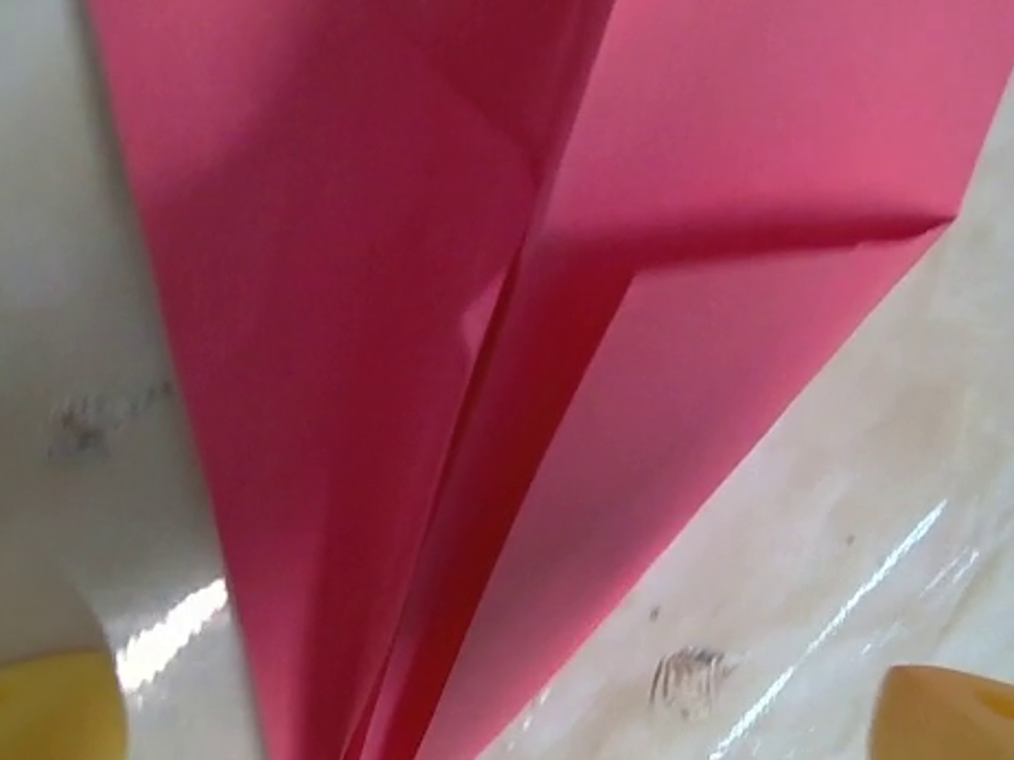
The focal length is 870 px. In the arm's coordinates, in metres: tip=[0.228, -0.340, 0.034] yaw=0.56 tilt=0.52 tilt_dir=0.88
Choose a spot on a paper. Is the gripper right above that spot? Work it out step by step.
Paper: at (533, 160)
Where the gripper would land: (461, 658)
Gap right in the picture ≈ 0.013 m
Gap up in the picture ≈ 0.056 m
Picture right, in the arm's axes = (cos(yaw), sin(yaw)) = (cos(0.56), sin(0.56)) = (0.847, 0.531)
Picture up, in the arm's axes = (-sin(yaw), cos(yaw)) = (-0.531, 0.847)
Move = gap right × picture right + gap up × picture up = 0.013 × (0.847, 0.531) + 0.056 × (-0.531, 0.847) = (-0.019, 0.054) m
Goal = tip + move = (0.228, -0.340) + (-0.019, 0.054) = (0.209, -0.286) m
Length of the move = √((-0.019)² + 0.054²) = 0.057 m
Lined up (within 0.02 m)? 0.057 ≥ 0.02, so no
